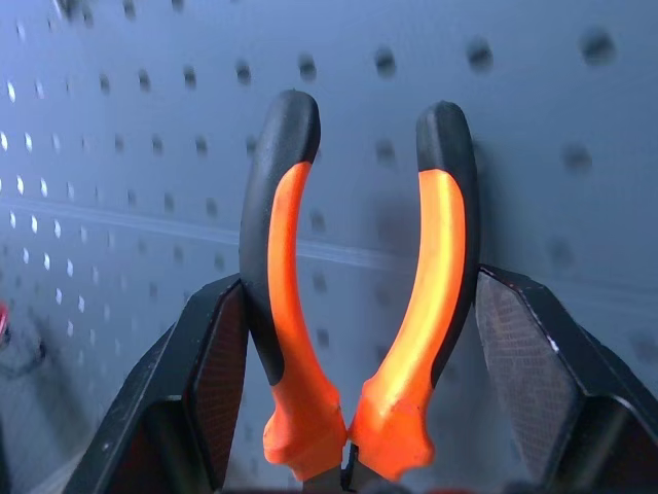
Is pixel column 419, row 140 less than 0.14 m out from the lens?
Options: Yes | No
Yes
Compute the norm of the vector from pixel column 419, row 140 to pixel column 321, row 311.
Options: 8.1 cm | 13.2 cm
8.1 cm
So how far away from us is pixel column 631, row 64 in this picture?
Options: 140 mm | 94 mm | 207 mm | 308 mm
94 mm
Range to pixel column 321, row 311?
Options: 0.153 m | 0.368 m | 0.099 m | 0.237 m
0.153 m
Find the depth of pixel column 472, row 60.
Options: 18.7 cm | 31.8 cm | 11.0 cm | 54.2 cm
11.0 cm
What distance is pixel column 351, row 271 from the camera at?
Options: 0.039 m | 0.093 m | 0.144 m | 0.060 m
0.144 m
